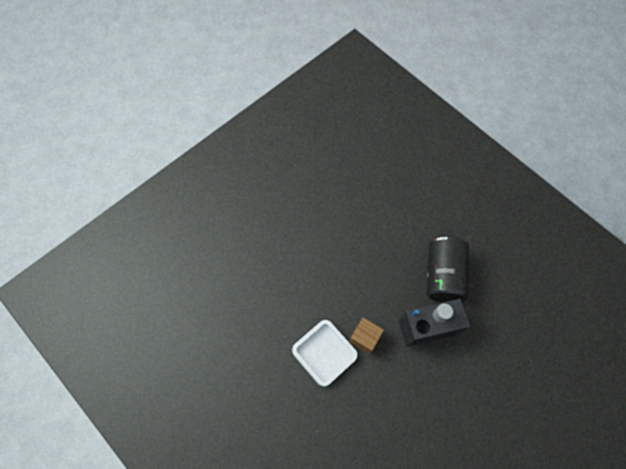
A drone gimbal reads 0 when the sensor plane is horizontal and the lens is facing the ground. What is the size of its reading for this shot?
23 degrees
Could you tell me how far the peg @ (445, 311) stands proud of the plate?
3 cm
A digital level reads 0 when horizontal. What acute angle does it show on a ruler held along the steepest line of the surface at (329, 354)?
0 degrees
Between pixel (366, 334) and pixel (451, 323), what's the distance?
15 cm
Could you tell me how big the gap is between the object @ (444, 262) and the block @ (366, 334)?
11 cm
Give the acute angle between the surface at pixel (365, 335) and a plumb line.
90 degrees
